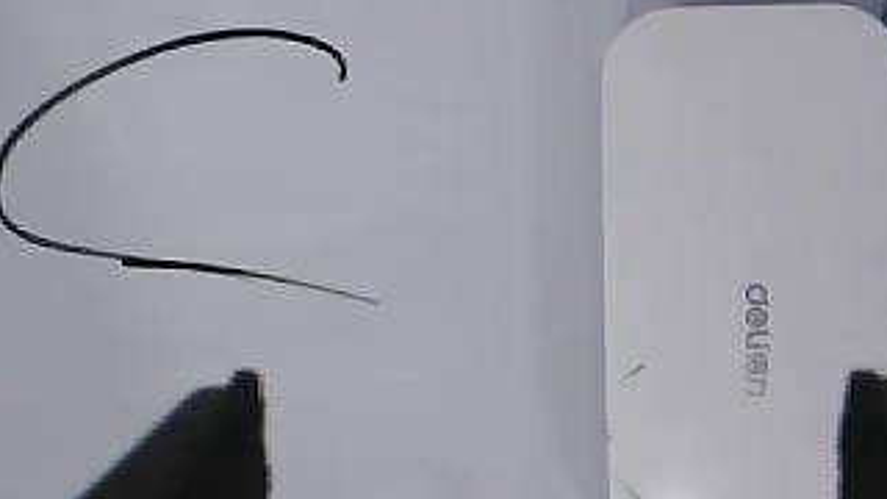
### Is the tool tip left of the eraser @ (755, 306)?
Yep

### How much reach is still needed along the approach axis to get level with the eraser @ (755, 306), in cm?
About 13.7 cm

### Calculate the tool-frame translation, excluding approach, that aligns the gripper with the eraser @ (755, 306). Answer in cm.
Right 4.4 cm and down 6.1 cm

